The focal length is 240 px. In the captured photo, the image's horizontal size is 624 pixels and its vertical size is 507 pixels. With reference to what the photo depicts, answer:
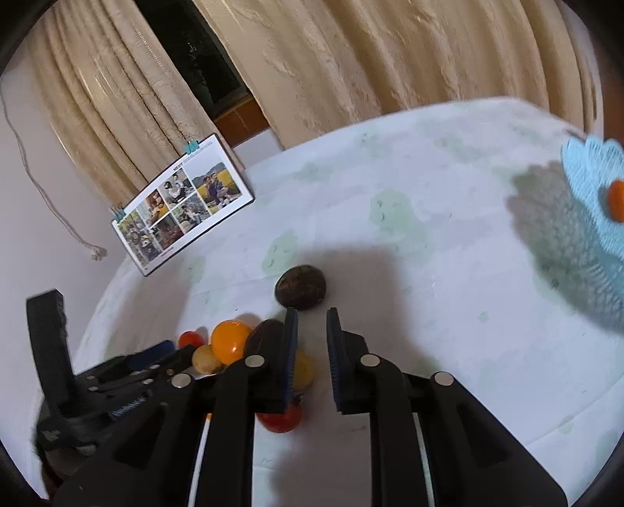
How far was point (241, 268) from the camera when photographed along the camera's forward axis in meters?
0.274

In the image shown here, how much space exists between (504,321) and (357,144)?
355 mm

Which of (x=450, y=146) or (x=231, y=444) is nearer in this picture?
(x=231, y=444)

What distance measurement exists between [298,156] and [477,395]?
43.7 centimetres

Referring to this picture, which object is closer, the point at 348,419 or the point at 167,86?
the point at 348,419

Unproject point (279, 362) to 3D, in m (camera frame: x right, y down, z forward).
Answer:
(-0.011, 0.038, 0.079)

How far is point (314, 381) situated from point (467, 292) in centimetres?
11.8

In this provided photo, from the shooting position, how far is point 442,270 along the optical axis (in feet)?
0.510

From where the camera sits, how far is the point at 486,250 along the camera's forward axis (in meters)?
0.145

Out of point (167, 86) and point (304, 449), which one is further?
point (167, 86)

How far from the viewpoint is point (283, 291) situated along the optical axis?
0.187 meters

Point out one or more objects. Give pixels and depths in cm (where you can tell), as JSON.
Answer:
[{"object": "light blue lace-edged dish", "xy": [597, 195]}, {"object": "dark fruit", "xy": [301, 287], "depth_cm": 18.2}]

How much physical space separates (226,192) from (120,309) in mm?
348

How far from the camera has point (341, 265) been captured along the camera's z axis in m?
0.207

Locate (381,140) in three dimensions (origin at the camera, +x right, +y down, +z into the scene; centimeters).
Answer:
(11.8, -18.8, 35.0)

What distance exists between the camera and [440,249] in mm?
168

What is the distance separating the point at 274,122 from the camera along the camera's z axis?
0.565m

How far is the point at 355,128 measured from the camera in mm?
390
